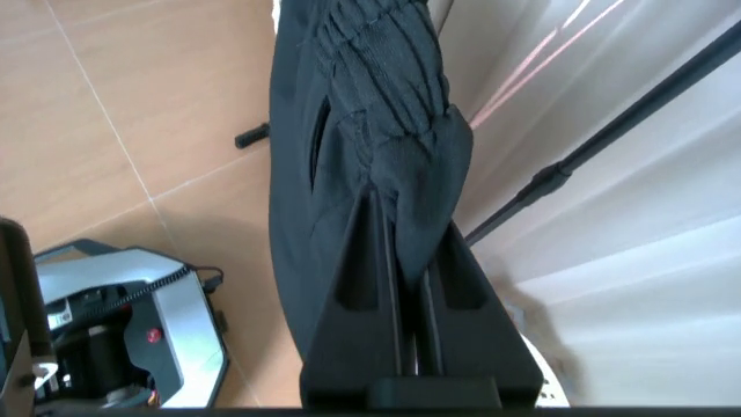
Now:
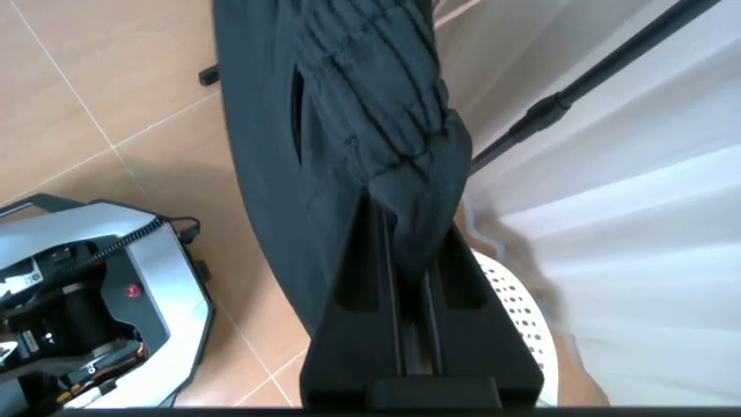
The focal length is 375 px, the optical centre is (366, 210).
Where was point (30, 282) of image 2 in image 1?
[60, 321]
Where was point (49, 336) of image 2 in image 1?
[67, 378]
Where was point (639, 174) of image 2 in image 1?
[649, 242]
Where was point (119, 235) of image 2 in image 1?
[148, 281]
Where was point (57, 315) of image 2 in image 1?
[80, 356]
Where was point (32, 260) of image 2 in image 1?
[66, 300]
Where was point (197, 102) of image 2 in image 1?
[233, 162]
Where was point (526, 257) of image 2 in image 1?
[544, 324]
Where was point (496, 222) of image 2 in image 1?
[512, 288]
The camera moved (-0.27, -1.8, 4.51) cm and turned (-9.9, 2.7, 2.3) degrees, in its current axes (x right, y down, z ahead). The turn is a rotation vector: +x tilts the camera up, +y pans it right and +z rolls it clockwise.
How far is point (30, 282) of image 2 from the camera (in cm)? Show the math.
In image 1: (60, 321)
Lens distortion: small
Corrected for the turn = (60, 321) rotated by (9.9, -2.7, -2.3) degrees = (46, 269)
Shift in x = 46 - 30 = 16 px
Pixels from centre = 46 - 366 = -320 px
Depth = (focal length · move right - pixels from centre · move ahead) / shift = (375 · (-0.27) - (-320) · 4.51) / 16 = (-101.25 - (-1443.2)) / 16 = 1341.95 / 16 = 83.9 cm
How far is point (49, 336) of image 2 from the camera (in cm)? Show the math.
In image 1: (67, 378)
Lens distortion: small
Corrected for the turn = (67, 378) rotated by (9.9, -2.7, -2.3) degrees = (63, 321)
Shift in y = 321 - 336 = -15 px
Pixels from centre = 321 - 210 = 111 px
Depth = (focal length · move down - pixels from centre · move ahead) / shift = (375 · (-1.8) - 111 · 4.51) / (-15) = (-675 - 500.61) / (-15) = -1175.61 / (-15) = 78.4 cm
